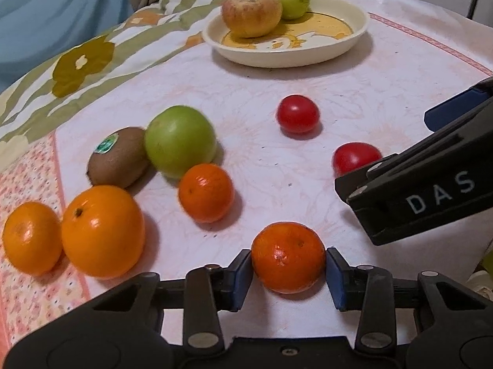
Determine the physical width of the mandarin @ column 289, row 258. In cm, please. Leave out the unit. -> 3.6
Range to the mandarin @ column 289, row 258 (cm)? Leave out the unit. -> 13.3
